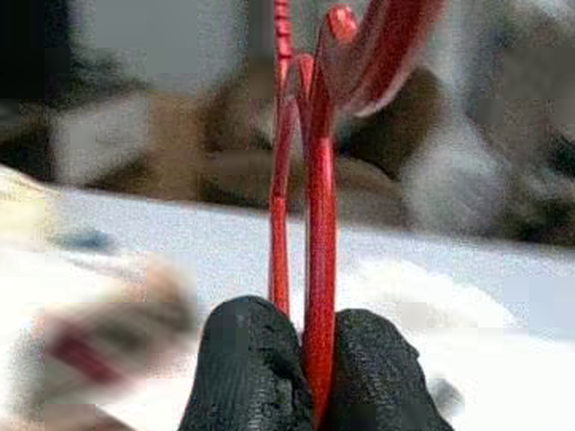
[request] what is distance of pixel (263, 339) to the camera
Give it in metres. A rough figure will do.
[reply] 0.08 m
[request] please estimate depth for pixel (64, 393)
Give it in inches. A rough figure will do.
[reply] 11 in
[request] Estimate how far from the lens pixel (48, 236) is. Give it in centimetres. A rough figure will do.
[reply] 60 cm
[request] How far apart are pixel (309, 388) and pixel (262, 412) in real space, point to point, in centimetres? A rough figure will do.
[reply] 1 cm
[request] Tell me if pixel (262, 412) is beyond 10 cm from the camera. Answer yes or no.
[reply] No
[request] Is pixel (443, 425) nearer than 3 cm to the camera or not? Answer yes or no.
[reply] No
